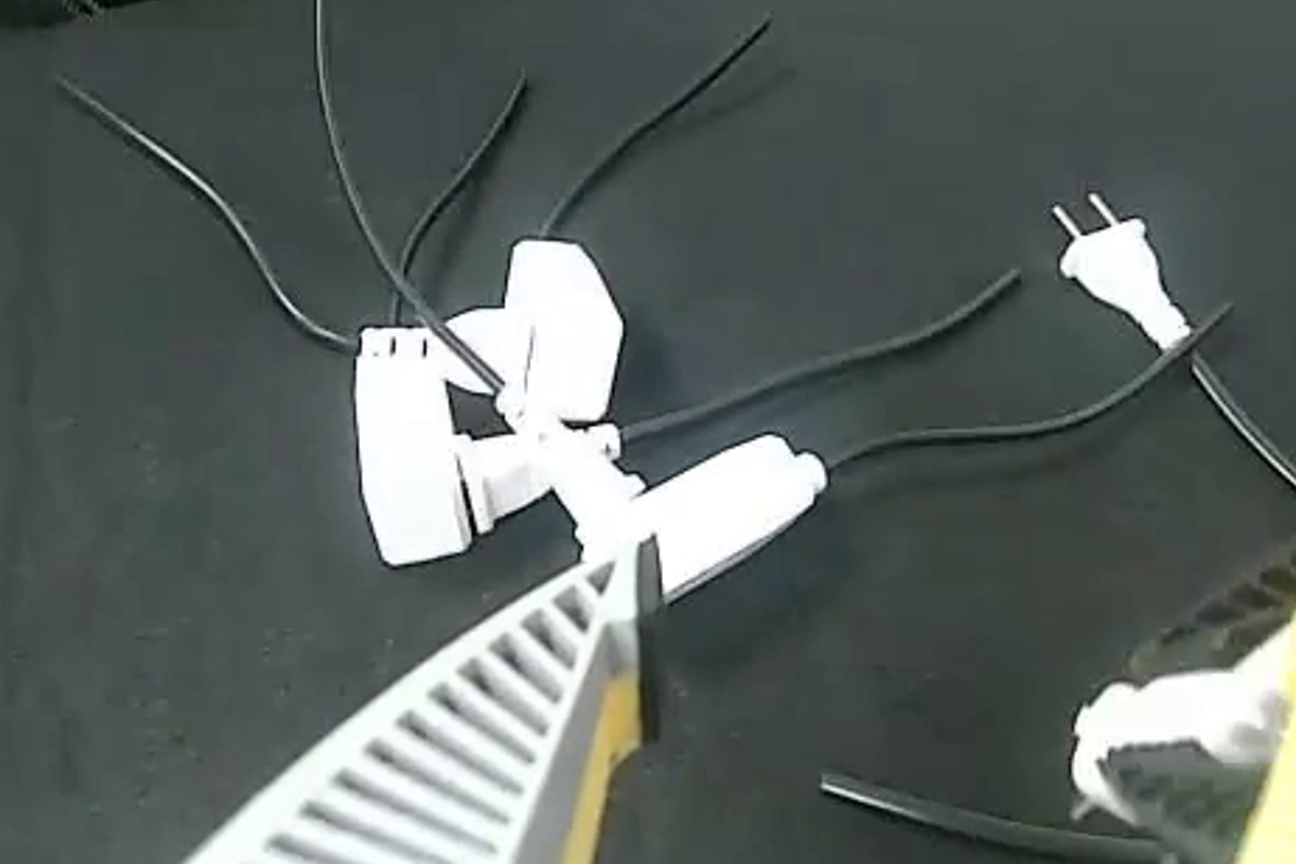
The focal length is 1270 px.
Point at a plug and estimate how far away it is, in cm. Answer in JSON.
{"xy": [1109, 262], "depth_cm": 34.3}
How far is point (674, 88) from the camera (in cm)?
39.5
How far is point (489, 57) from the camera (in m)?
0.405
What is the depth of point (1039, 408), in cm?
31.9
